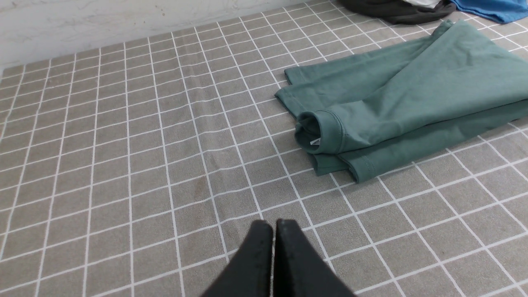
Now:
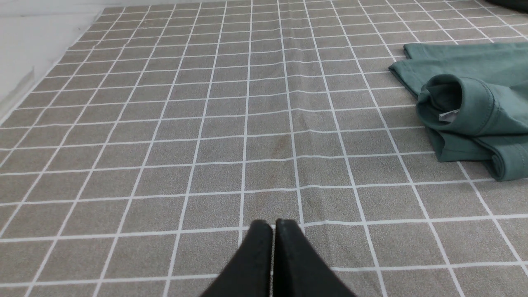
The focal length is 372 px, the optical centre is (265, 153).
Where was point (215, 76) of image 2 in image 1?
[130, 130]
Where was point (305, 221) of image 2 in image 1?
[228, 250]
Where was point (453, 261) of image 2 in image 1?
[330, 255]
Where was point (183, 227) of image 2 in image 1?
[135, 280]
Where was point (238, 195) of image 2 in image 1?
[173, 241]
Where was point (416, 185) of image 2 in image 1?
[303, 200]
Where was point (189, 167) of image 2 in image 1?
[127, 226]
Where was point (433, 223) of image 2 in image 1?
[316, 228]
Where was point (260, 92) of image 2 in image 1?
[174, 138]
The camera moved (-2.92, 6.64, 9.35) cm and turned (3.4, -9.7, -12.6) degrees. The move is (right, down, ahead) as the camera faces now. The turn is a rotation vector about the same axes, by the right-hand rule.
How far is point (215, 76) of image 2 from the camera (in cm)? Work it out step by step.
Match in image 1: (130, 130)
Lens distortion: small
With the camera's turn undone = (130, 130) rotated by (-3.4, 9.7, 12.6) degrees = (203, 132)
Disparity in y = 132 - 76 = 56 px
Pixels from centre = 132 - 153 = -21 px
Depth = (focal length * move down - pixels from centre * move ahead) / disparity = (372 * 6.64 - (-21) * 9.35) / 56 = (2470.08 - (-196.35)) / 56 = 2666.43 / 56 = 47.6 cm
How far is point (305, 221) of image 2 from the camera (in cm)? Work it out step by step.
Match in image 1: (228, 250)
Lens distortion: small
With the camera's turn undone = (228, 250) rotated by (-3.4, 9.7, 12.6) degrees = (268, 269)
Disparity in y = 269 - 221 = 48 px
Pixels from centre = 269 - 153 = 116 px
Depth = (focal length * move down - pixels from centre * move ahead) / disparity = (372 * 6.64 - 116 * 9.35) / 48 = (2470.08 - 1084.6) / 48 = 1385.48 / 48 = 28.9 cm
